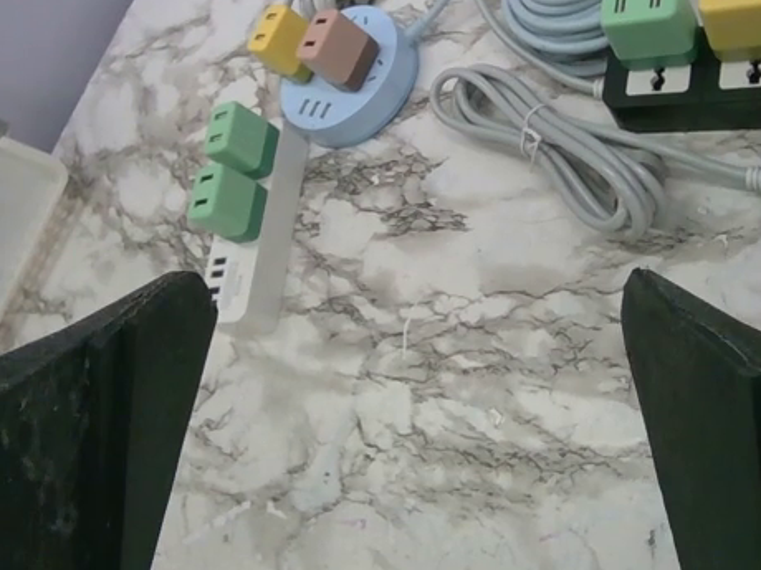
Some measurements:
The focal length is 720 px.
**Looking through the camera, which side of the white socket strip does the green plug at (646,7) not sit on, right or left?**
left

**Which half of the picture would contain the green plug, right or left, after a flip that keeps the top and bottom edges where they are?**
left

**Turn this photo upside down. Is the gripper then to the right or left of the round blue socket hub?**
left

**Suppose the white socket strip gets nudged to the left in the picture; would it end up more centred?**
no

